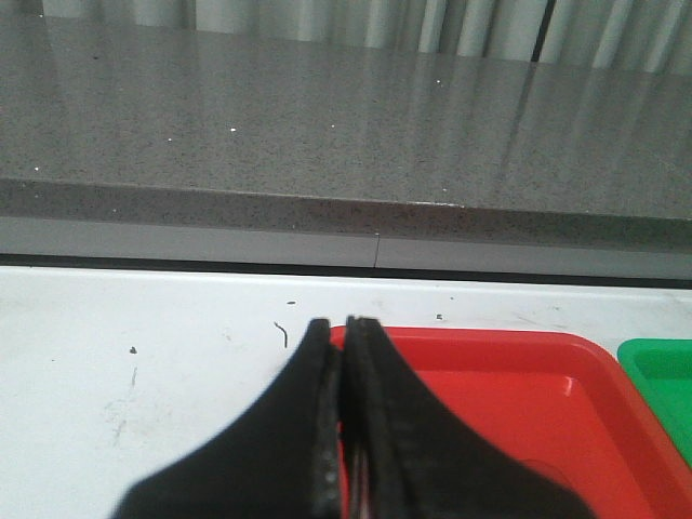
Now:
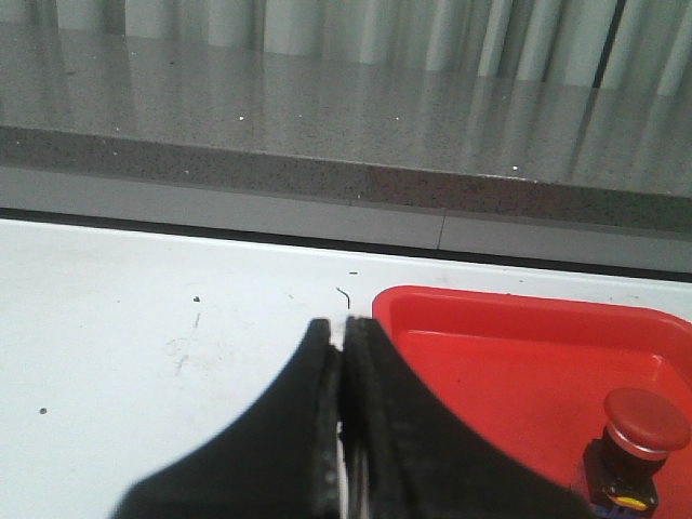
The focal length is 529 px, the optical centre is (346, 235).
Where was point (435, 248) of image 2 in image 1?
[371, 266]
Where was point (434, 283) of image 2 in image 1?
[369, 309]
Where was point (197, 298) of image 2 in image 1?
[133, 349]
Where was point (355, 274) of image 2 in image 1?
[292, 303]
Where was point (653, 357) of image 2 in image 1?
[566, 378]
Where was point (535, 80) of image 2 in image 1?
[475, 55]
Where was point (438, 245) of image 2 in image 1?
[374, 264]
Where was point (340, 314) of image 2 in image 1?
[277, 354]
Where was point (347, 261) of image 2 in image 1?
[285, 288]
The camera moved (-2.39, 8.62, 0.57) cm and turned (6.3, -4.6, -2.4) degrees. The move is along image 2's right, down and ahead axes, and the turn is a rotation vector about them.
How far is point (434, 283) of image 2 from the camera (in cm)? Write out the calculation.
In image 1: (369, 309)
Lens distortion: small
Corrected for the turn = (369, 309) rotated by (-6.3, 4.6, 2.4) degrees = (408, 372)
Shift in y = 372 - 283 = 89 px
Pixels from centre = 372 - 235 = 137 px
Depth = (focal length * move down - pixels from centre * move ahead) / shift = (529 * 8.62 - 137 * 0.57) / 89 = (4559.98 - 78.09) / 89 = 4481.89 / 89 = 50.4 cm
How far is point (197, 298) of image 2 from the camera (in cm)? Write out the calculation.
In image 1: (133, 349)
Lens distortion: small
Corrected for the turn = (133, 349) rotated by (-6.3, 4.6, 2.4) degrees = (170, 399)
Shift in y = 399 - 298 = 101 px
Pixels from centre = 399 - 235 = 164 px
Depth = (focal length * move down - pixels from centre * move ahead) / shift = (529 * 8.62 - 164 * 0.57) / 101 = (4559.98 - 93.48) / 101 = 4466.5 / 101 = 44.2 cm
